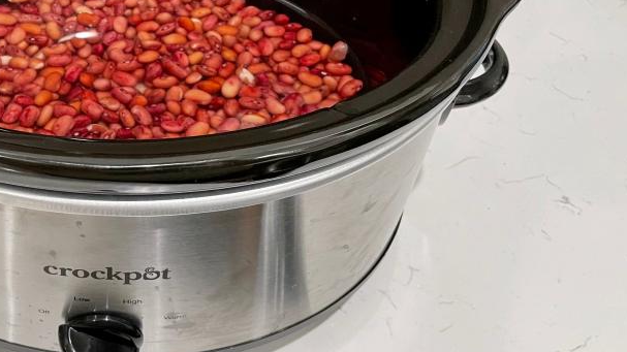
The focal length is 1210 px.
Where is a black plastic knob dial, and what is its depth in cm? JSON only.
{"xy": [100, 344], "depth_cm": 61.7}
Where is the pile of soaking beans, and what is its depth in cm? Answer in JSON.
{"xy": [123, 64], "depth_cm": 81.5}
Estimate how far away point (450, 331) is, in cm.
71.1
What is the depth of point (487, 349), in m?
0.70
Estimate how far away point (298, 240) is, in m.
0.60
